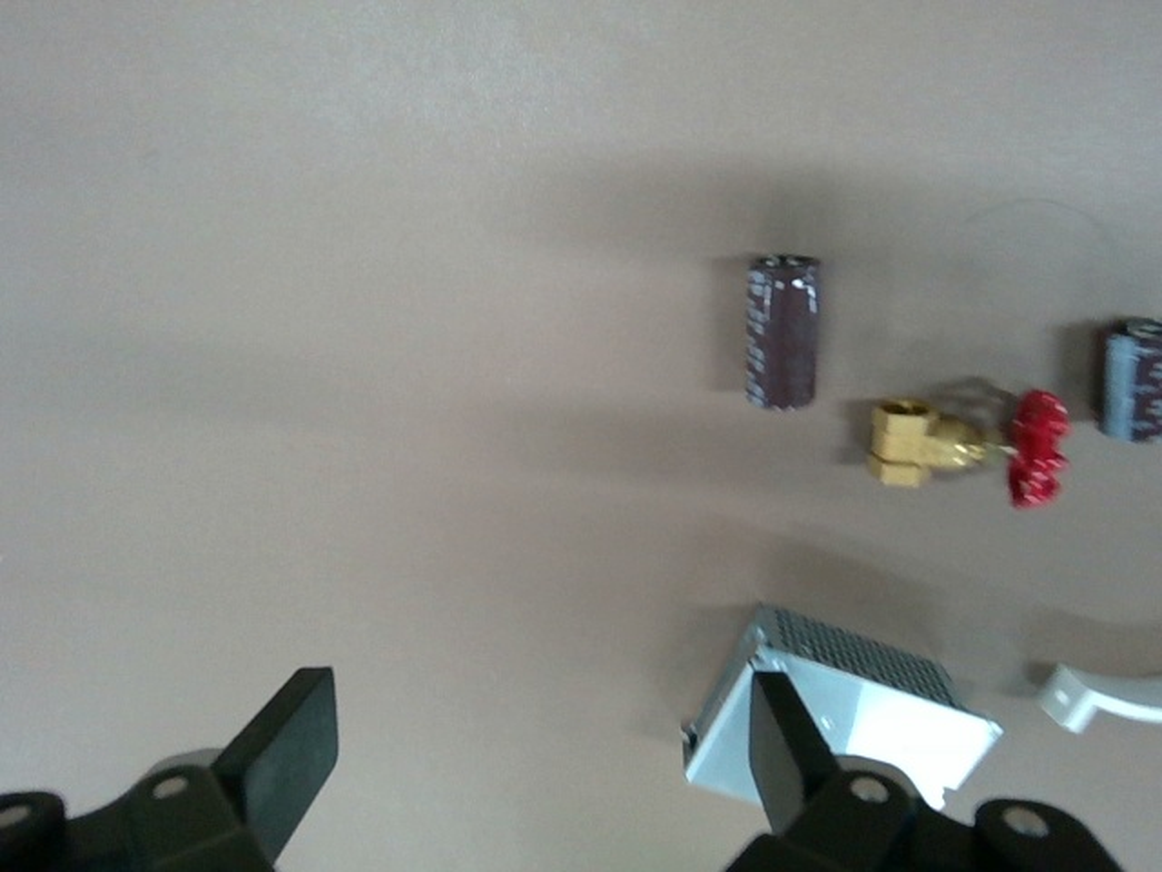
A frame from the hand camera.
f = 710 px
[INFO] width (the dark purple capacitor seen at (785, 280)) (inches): 1.1
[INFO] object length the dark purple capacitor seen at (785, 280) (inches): 2.6
